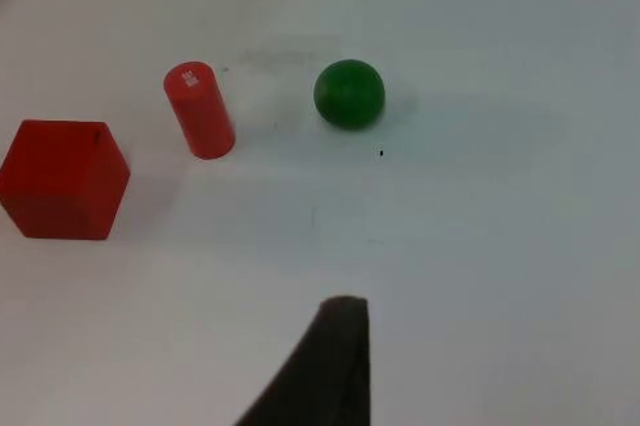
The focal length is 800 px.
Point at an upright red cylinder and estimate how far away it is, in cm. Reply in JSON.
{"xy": [201, 110], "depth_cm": 46.1}
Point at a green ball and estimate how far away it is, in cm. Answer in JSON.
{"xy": [349, 93], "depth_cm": 48.1}
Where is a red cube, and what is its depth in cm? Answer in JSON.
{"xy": [62, 177], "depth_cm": 42.5}
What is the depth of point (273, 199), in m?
0.47
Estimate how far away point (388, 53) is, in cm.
55.1
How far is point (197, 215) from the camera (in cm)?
47.0
